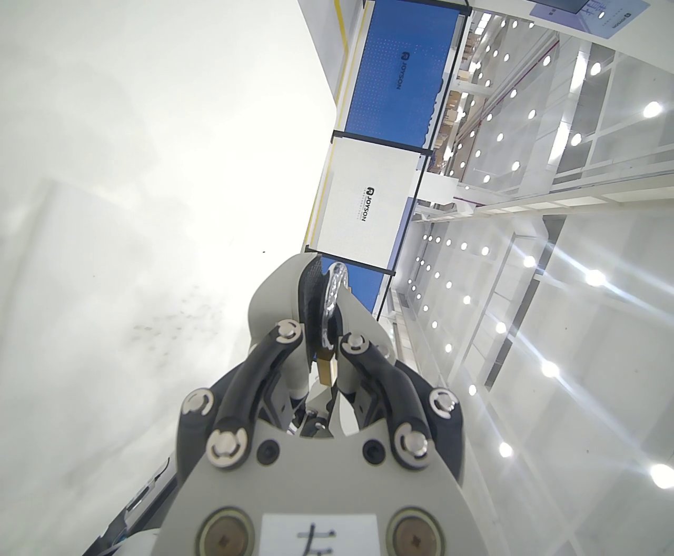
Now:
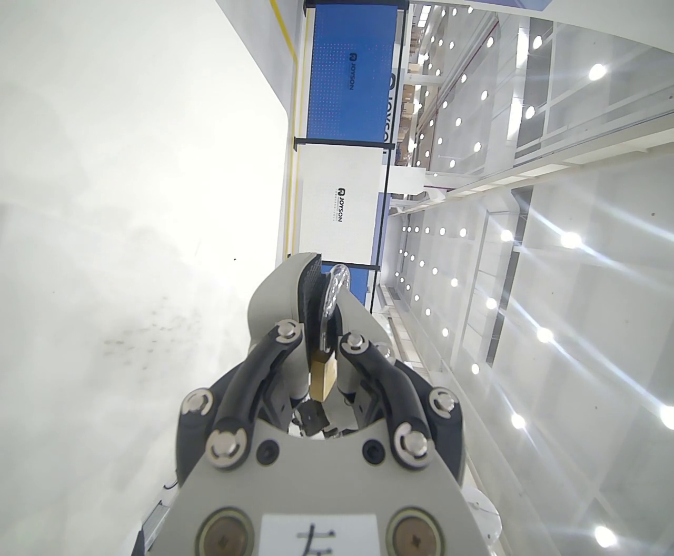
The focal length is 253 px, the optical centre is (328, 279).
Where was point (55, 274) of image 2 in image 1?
[97, 256]
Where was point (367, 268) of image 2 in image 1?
[382, 272]
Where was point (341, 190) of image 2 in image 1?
[370, 190]
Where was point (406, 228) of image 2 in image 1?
[427, 237]
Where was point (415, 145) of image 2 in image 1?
[451, 154]
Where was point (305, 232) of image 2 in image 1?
[326, 227]
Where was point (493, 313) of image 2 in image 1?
[501, 337]
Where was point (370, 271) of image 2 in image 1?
[385, 275]
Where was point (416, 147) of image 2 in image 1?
[452, 156]
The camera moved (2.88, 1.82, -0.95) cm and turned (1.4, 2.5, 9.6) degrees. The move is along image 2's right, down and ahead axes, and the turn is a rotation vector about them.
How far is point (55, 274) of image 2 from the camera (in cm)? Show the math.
Match in image 1: (97, 256)
Lens distortion: too large to triangulate
Depth by eye ≈ 15.9 cm
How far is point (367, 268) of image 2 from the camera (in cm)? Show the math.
Match in image 1: (382, 272)
Lens distortion: small
With the camera's turn undone = (382, 272) rotated by (-1.4, -2.5, -9.6) degrees = (369, 270)
Disparity in x = 369 - 367 = 2 px, too small to triangulate
Depth by eye ≈ 334.9 cm
